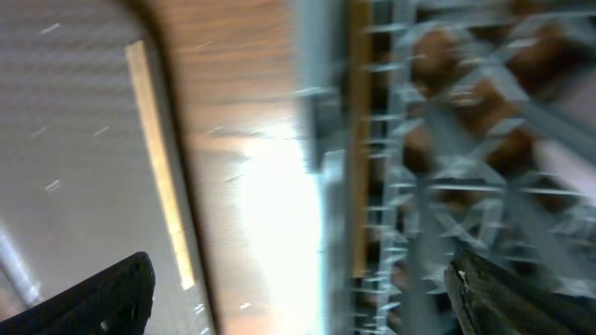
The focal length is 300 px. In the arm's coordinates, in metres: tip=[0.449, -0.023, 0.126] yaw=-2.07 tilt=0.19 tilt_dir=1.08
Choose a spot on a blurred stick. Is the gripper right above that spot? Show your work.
Blurred stick: pixel (359, 159)
Going straight down, the gripper lands at: (333, 137)
Offset right in the picture ≈ 0.020 m
Offset up in the picture ≈ -0.009 m
Picture right, in the arm's axes = (cos(yaw), sin(yaw)) = (cos(-2.07), sin(-2.07)) = (-0.479, -0.878)
Picture up, in the arm's axes = (-sin(yaw), cos(yaw)) = (0.878, -0.479)
Move = offset right × picture right + offset up × picture up = 0.020 × (-0.479, -0.878) + (-0.009) × (0.878, -0.479) = (-0.017, -0.013) m
Target = tip + move = (0.449, -0.023) + (-0.017, -0.013) = (0.432, -0.036) m
Length of the move = √((-0.017)² + (-0.013)²) = 0.021 m
Lined up (within 0.02 m)? 0.021 ≥ 0.02, so no
